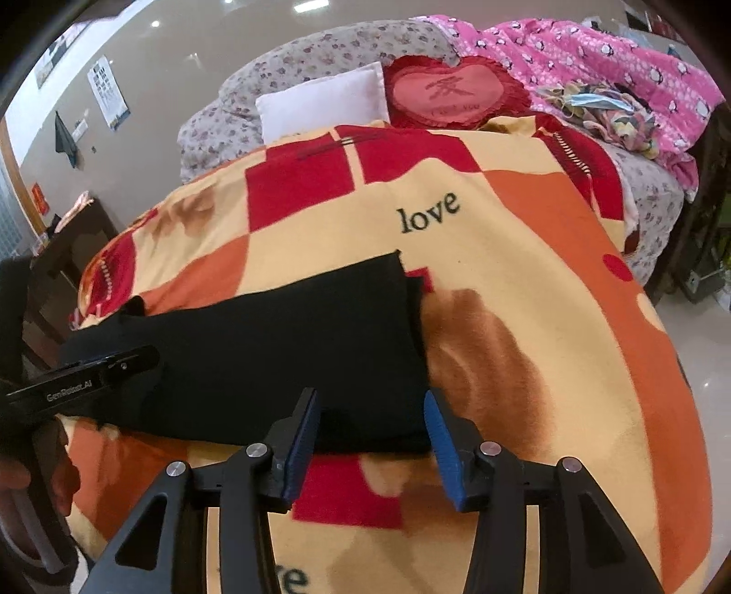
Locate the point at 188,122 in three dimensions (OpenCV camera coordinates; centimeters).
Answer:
(-68.9, -78.0, 71.1)

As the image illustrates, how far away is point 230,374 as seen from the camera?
160 mm

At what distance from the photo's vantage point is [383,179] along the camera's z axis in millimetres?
241

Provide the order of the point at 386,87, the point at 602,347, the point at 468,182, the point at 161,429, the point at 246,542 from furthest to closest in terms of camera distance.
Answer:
the point at 386,87 → the point at 468,182 → the point at 161,429 → the point at 602,347 → the point at 246,542

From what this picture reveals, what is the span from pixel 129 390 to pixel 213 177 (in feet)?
1.415

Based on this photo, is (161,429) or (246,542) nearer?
(246,542)

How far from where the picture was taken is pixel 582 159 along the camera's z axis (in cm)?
31.3

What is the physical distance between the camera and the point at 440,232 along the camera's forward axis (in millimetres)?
201

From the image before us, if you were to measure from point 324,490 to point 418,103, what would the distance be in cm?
87.6

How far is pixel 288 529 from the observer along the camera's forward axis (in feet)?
0.357

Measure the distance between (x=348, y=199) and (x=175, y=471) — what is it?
0.248 metres

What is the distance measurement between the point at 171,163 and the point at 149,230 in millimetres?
1181

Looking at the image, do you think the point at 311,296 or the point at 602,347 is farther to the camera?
the point at 311,296

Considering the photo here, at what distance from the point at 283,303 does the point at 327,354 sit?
0.181ft

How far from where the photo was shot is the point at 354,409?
0.132 meters

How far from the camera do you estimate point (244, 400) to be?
0.149 metres

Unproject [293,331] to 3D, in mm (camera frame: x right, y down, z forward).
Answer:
(-44, 4, 165)

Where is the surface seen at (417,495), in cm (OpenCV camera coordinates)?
(2.3, 7.7, 10.9)

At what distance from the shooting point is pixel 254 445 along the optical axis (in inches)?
3.05

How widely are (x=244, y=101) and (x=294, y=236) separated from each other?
887 mm

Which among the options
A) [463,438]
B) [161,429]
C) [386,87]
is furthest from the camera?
[386,87]

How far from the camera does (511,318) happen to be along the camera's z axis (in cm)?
15.0

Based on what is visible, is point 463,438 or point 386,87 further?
point 386,87
